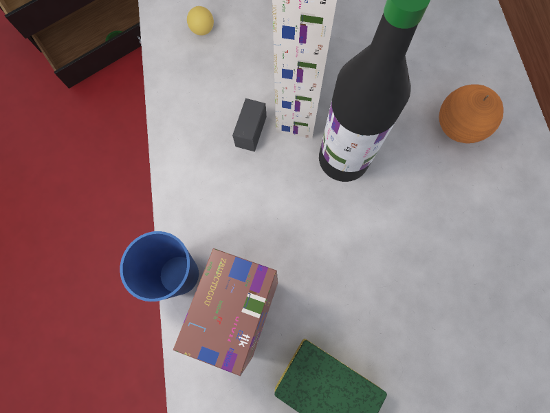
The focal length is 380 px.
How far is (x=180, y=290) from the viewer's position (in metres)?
0.43

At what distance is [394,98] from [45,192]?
1.55 metres

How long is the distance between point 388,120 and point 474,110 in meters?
0.20

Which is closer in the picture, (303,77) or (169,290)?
(303,77)

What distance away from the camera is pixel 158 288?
492mm

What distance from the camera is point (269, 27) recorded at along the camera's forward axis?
24.91 inches

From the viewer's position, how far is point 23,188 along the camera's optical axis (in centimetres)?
152.1

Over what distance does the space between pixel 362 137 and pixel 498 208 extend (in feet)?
0.88

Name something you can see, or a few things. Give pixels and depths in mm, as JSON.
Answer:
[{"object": "sponge", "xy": [326, 385], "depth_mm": 450}, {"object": "block", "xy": [249, 124], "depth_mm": 539}, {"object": "bottle", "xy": [370, 93], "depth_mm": 357}, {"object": "box", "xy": [227, 312], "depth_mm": 356}]

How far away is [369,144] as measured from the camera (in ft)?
1.43

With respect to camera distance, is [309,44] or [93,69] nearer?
[309,44]

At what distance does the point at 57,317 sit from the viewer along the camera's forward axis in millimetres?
1383

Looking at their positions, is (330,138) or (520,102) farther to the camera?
(520,102)

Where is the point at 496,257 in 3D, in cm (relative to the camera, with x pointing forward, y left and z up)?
(52.3, -30.6, -7.1)

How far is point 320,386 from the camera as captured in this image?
45.0 centimetres

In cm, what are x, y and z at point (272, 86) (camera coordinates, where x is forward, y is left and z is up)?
(60.2, 0.4, 19.1)

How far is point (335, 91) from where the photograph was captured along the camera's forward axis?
393 millimetres

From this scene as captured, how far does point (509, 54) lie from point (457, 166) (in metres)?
0.22
